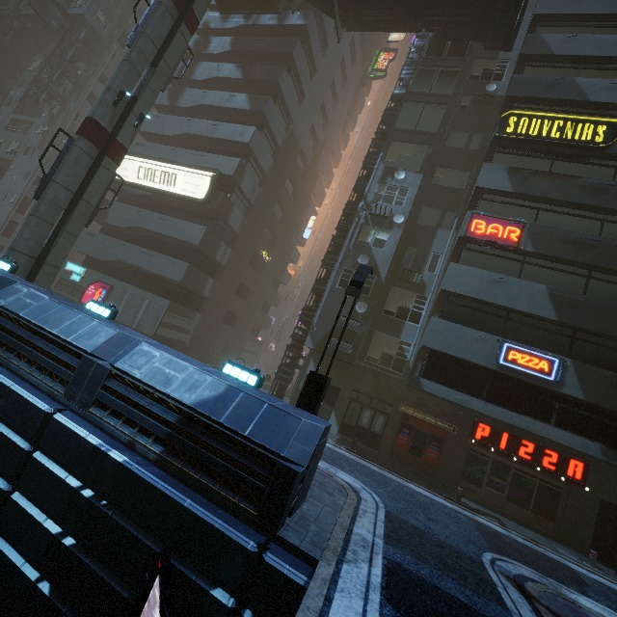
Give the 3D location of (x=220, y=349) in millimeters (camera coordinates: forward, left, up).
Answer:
(30531, 8730, -4055)

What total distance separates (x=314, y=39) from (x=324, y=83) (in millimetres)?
4211

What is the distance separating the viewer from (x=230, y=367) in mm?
8812

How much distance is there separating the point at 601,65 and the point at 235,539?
2691cm

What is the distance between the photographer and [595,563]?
12070 mm

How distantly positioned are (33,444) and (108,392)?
2011 mm

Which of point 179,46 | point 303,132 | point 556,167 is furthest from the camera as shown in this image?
point 303,132

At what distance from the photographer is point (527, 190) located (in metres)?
15.6

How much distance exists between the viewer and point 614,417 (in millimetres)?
12594

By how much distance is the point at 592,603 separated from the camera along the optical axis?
28.6ft

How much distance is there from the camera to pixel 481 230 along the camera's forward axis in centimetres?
1559

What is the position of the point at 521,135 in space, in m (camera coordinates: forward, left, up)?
(16.22, -11.18, 9.10)

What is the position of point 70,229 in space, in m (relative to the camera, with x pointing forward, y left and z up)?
(15.45, 11.90, 3.93)

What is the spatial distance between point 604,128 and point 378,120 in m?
55.0

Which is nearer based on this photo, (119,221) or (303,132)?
(119,221)

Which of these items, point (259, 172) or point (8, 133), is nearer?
point (259, 172)

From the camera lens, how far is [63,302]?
10195 mm

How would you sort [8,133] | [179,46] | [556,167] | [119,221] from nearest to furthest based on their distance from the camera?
[556,167] → [179,46] → [119,221] → [8,133]

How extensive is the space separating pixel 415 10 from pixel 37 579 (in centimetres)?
3042

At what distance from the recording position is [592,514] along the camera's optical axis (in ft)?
45.8

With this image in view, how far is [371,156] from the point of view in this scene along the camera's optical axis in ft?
72.2

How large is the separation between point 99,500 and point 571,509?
62.0 feet

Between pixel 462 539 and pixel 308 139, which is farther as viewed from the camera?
pixel 308 139
